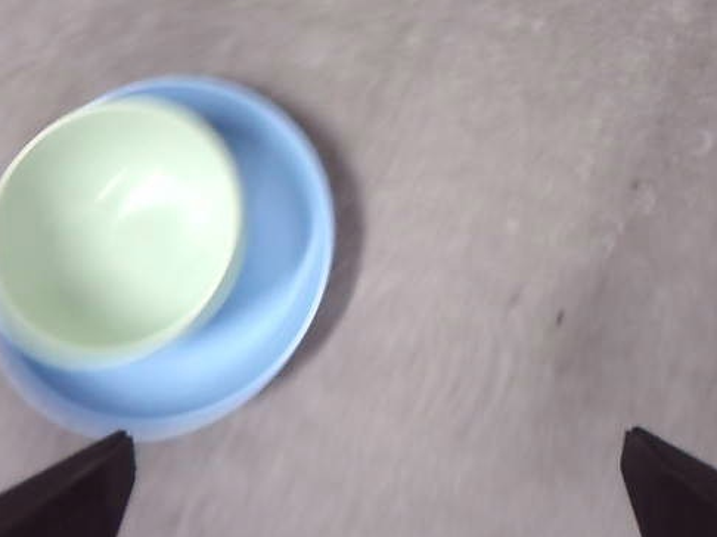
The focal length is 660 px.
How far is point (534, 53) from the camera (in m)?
0.37
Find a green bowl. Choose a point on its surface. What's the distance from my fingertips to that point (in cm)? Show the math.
Where the fingertips would meet: pixel (383, 451), depth ~ 12.3 cm
Green bowl: pixel (111, 227), depth ~ 37.6 cm
Forward = object depth - fingertip depth = 37.6 - 12.3 = 25.3 cm
Right of the fingertips ~ -15.1 cm
Down from the fingertips ~ -6.6 cm
Distance = sqrt(forward**2 + right**2 + down**2) = sqrt(25.3**2 + (-15.1)**2 + (-6.6)**2) = 30.2 cm
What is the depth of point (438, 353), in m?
0.34
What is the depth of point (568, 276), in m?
0.34
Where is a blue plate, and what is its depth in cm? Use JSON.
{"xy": [170, 393], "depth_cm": 35.2}
